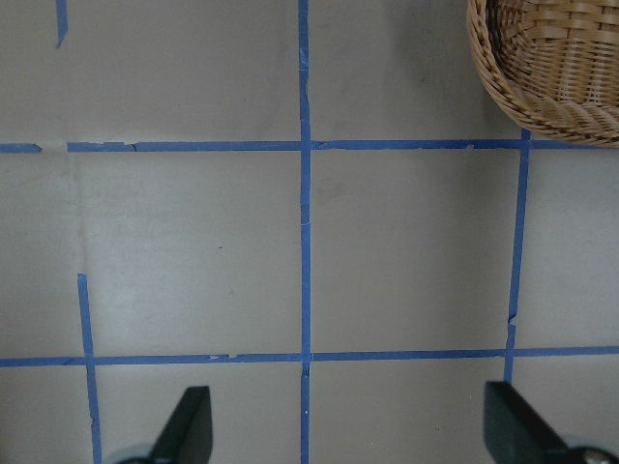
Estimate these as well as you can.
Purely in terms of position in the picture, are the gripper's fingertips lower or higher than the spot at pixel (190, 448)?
Higher.
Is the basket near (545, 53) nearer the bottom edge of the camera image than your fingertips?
No.
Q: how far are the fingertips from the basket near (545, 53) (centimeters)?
About 43.9 centimeters.
